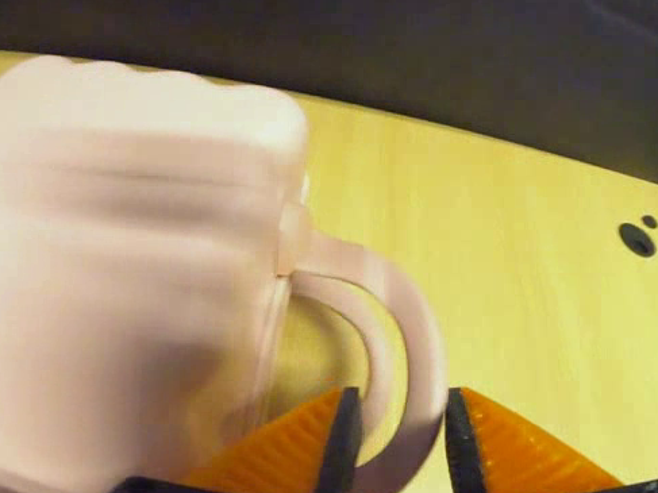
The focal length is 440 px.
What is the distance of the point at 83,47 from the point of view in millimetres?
428

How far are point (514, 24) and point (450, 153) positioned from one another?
0.20 metres

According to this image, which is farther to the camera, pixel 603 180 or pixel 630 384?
pixel 603 180

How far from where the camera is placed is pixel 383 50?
1.266 ft

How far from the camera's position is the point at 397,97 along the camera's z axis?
1.465 ft

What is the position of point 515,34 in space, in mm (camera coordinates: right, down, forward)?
(169, -226, 332)

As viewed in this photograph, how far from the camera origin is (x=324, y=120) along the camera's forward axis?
20.03 inches

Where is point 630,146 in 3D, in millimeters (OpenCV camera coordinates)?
(374, -137, 432)

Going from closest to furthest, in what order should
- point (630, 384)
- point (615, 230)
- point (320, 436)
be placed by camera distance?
point (320, 436) < point (630, 384) < point (615, 230)

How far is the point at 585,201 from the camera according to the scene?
462mm

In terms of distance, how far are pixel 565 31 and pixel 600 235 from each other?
0.871 ft

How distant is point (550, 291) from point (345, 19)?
357 mm

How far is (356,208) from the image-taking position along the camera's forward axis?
0.43 meters

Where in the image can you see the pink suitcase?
[56, 292]

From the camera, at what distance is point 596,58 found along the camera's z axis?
0.33 m

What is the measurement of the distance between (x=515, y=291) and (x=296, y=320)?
20.3cm

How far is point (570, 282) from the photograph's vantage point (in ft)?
1.26

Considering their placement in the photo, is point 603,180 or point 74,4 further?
point 603,180
